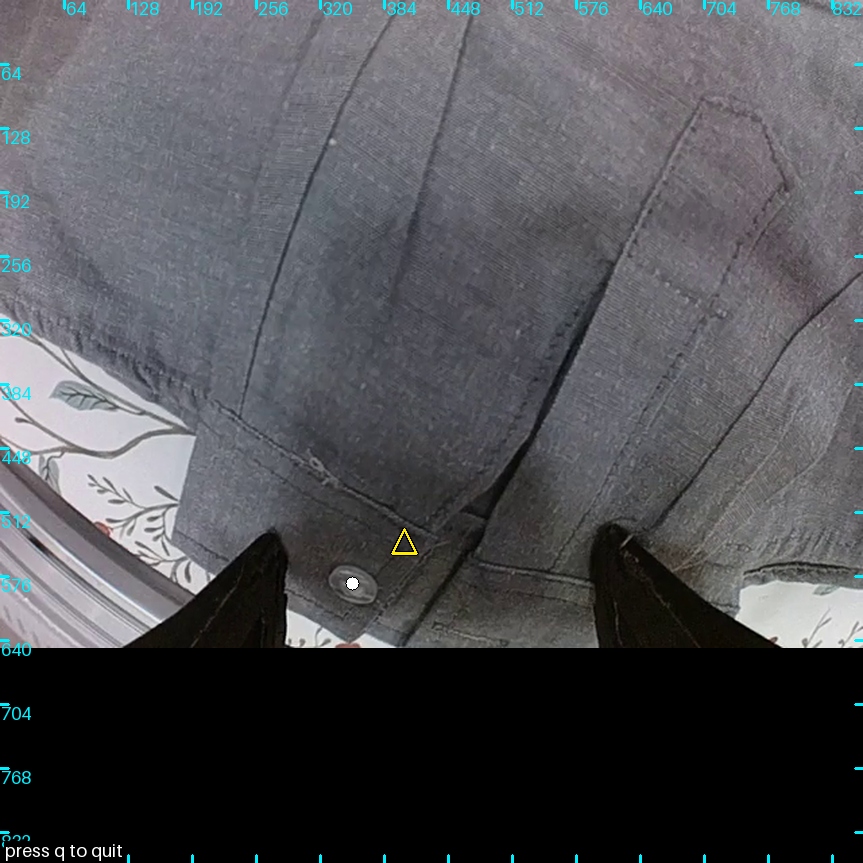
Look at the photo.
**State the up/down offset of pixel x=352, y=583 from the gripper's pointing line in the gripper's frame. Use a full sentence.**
The TCP, moving up or down in the tool frame to center on pixel x=352, y=583, needs to go 0.6 inches down.

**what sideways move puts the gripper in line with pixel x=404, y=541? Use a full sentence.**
Centering the tool tip on pixel x=404, y=541 calls for a sideways translation of 0.3 inches left.

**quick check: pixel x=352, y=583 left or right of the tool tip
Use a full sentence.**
From the hand's current position, pixel x=352, y=583 is to the left.

